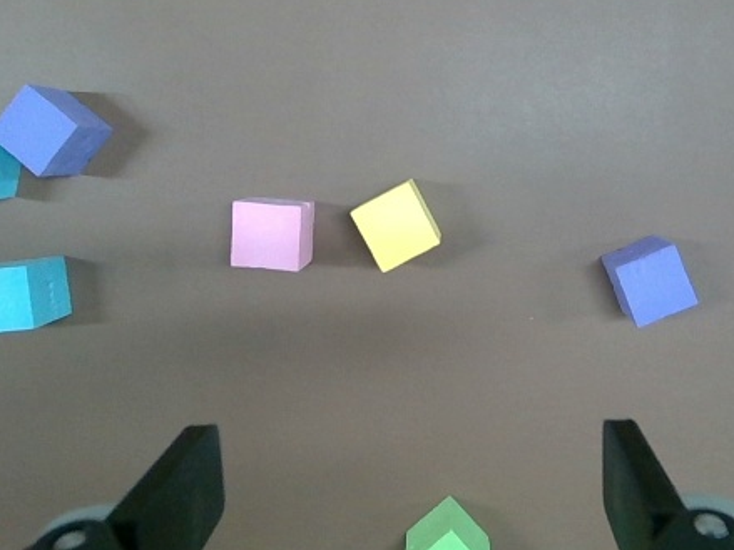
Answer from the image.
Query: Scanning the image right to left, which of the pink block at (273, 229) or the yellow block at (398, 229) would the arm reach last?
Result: The pink block
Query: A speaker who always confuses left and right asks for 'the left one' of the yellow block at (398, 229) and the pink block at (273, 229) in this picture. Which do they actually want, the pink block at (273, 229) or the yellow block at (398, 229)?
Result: The yellow block
